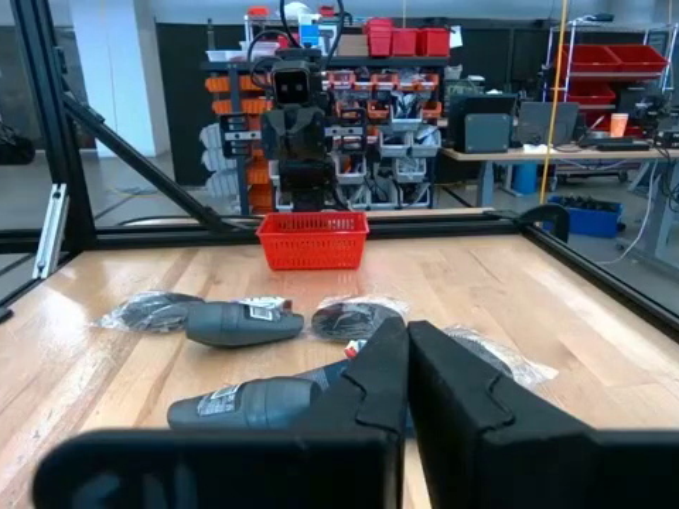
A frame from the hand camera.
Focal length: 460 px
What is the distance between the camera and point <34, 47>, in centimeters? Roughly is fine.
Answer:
Approx. 65 centimeters.
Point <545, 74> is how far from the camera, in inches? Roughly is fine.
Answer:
Approx. 139 inches.
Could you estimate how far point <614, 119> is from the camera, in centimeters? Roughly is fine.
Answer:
Approx. 242 centimeters.
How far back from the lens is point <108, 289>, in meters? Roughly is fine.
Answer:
Approx. 0.62 meters.
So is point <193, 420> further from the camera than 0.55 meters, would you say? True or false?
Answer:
False.
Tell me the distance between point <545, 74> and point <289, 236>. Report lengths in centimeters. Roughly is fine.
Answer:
Approx. 362 centimeters.
